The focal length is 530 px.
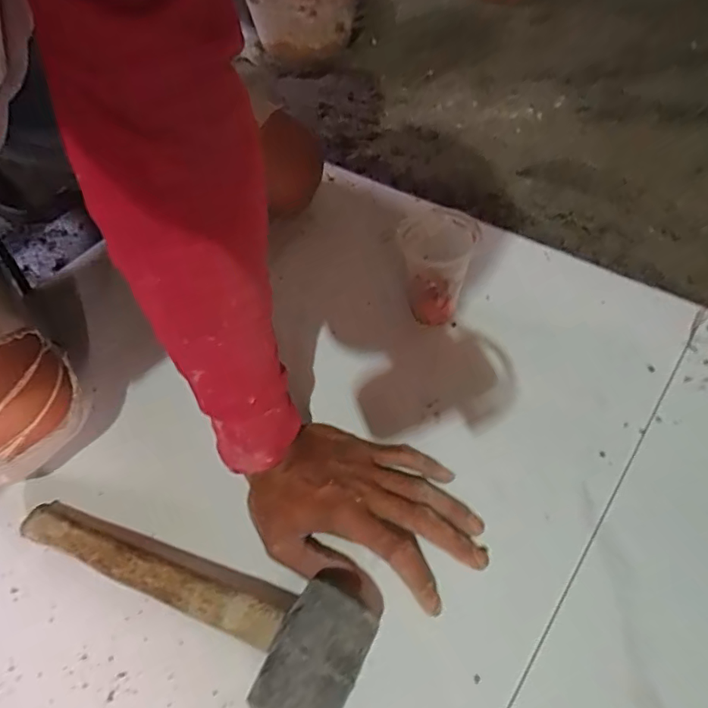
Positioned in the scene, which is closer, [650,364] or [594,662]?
[594,662]

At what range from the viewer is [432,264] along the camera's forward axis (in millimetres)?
479

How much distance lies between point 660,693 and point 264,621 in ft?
0.829

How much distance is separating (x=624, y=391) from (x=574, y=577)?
171mm

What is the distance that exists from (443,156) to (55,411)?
1.870ft

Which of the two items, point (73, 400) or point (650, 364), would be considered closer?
point (73, 400)

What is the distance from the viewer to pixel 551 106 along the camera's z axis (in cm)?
77.8

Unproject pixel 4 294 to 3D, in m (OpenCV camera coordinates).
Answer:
(-0.280, -0.048, 0.426)

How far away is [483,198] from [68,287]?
502 mm

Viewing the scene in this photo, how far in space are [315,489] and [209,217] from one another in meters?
0.214

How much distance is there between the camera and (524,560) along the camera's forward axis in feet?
1.254

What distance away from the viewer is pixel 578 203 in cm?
65.5

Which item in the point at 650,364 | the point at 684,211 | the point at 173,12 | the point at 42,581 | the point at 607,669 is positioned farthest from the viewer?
the point at 684,211

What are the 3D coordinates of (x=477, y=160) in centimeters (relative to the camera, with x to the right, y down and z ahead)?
(16.9, -26.4, 72.4)

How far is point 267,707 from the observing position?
0.294 m

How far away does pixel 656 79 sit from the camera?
0.801 metres

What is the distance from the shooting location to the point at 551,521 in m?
0.396

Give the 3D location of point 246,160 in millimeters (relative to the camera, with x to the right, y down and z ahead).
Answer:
(-54, -97, 266)

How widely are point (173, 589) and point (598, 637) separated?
28.8 centimetres

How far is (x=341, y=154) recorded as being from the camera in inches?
29.36

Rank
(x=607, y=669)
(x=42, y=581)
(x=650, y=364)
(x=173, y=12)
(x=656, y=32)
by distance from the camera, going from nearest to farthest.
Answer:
1. (x=173, y=12)
2. (x=607, y=669)
3. (x=42, y=581)
4. (x=650, y=364)
5. (x=656, y=32)

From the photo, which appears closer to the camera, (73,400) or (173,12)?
(173,12)

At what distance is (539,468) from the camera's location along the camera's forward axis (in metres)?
0.426
